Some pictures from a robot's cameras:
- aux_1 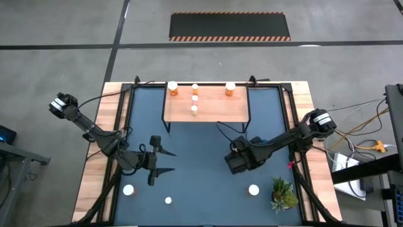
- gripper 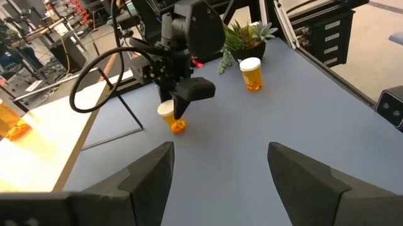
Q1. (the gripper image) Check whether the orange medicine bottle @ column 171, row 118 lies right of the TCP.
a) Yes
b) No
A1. b

